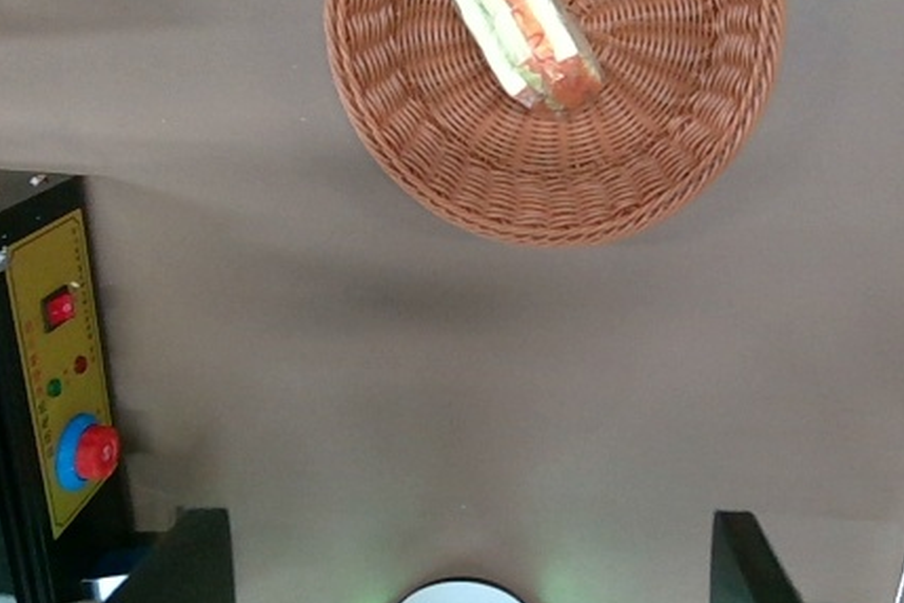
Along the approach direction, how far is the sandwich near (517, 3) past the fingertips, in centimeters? Roughly 33.6 centimeters.
